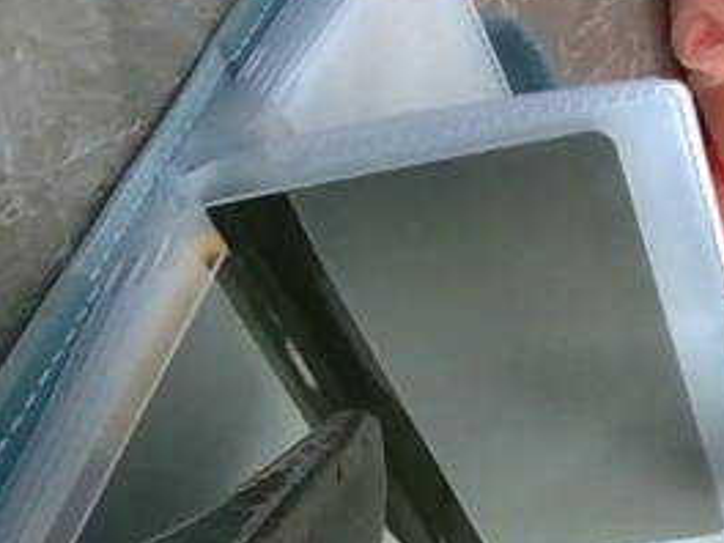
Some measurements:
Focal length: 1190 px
**Which one's nearer, the point at (x=56, y=242) or the point at (x=462, y=28)?**
The point at (x=56, y=242)

**Tell me the distance from the viewpoint to the point at (x=692, y=75).**
0.399 meters

**How far apart, point to point, are the point at (x=56, y=242) and the point at (x=676, y=286)?**
0.073 meters

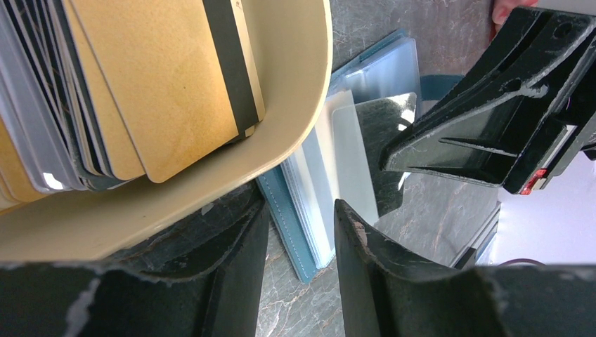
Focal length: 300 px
**Which one's nearer, the point at (x=445, y=121) or the point at (x=235, y=258)?**
The point at (x=235, y=258)

**Tell me the distance from the viewpoint to the point at (x=556, y=20).**
0.158 meters

**How far apart, point to point, are the point at (x=67, y=75) and the point at (x=445, y=121)?**
0.174 meters

